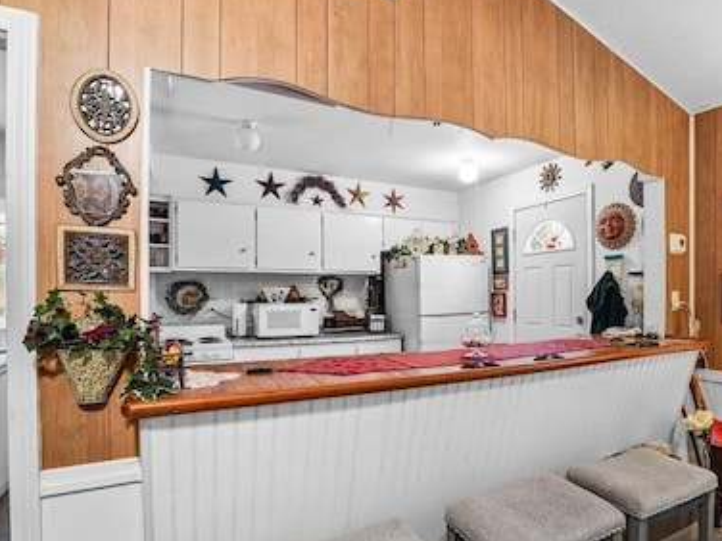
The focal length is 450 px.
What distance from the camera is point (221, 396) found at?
135cm

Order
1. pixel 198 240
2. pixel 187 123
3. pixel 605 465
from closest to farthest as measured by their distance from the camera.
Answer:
pixel 605 465, pixel 187 123, pixel 198 240

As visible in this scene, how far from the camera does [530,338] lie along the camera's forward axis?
3.97m

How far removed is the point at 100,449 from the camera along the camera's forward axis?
1.45 metres

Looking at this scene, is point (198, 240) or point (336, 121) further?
point (198, 240)

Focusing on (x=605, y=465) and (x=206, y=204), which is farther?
(x=206, y=204)

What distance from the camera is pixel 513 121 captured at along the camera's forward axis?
2.06 metres

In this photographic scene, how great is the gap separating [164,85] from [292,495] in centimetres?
221

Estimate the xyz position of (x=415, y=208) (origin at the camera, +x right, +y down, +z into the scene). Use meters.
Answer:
(0.64, -0.66, 4.82)

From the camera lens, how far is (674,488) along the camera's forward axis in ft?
4.84

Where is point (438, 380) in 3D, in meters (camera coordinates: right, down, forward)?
(0.29, 0.40, 1.57)

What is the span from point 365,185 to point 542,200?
176cm

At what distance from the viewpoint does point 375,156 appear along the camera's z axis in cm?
383

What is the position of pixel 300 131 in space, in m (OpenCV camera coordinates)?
(-0.37, -0.97, 3.36)

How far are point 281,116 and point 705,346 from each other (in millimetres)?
2919

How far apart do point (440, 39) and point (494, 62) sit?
0.95 ft

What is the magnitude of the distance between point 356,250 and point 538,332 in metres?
1.91

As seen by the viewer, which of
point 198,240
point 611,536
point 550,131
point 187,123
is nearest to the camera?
point 611,536

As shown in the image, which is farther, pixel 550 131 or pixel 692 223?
pixel 692 223

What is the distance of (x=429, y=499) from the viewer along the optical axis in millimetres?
1741

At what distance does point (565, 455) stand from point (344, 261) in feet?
9.35

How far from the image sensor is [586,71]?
7.43ft

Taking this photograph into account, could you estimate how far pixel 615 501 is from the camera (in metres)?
1.49
